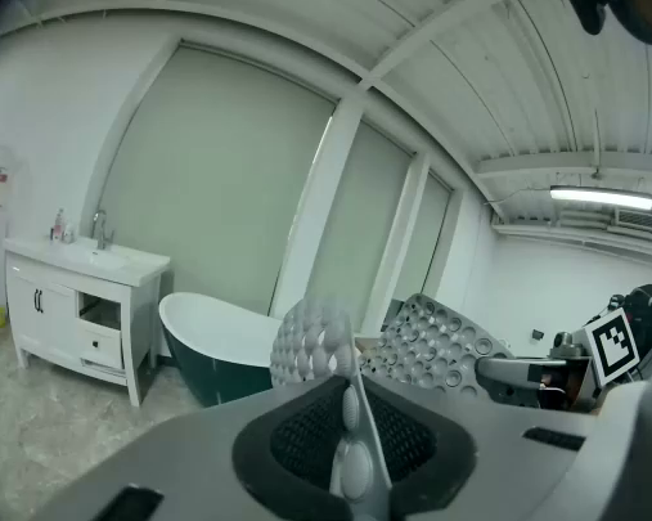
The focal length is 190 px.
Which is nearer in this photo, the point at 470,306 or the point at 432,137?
the point at 432,137

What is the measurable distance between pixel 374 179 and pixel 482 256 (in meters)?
2.211

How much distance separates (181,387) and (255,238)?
1.192 metres

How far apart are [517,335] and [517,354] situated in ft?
0.971

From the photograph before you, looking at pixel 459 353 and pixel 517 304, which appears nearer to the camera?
pixel 459 353

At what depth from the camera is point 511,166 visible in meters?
1.504

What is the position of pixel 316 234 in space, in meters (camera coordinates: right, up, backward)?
(-0.072, 0.203, -1.530)

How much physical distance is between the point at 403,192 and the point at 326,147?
0.973 m

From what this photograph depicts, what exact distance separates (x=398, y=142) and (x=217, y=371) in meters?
2.392

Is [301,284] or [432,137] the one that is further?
[432,137]

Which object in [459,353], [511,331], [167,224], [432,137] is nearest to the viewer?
[459,353]

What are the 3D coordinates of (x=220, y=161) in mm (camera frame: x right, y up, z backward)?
(-779, 733, -1289)

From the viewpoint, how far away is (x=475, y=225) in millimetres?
2329

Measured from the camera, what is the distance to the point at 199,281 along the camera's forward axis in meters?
1.341

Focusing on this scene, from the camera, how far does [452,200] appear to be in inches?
89.61

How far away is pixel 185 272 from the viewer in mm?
1293

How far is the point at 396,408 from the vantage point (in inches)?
2.67

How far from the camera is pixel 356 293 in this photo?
1918 mm

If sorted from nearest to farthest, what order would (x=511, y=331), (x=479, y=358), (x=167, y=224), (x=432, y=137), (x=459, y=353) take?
(x=479, y=358)
(x=459, y=353)
(x=167, y=224)
(x=432, y=137)
(x=511, y=331)

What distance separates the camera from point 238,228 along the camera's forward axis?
1411mm

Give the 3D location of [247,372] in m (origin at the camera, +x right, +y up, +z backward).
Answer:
(-0.342, -0.467, -0.726)

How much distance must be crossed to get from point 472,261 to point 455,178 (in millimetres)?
1232

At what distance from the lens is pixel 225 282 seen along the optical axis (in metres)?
1.420
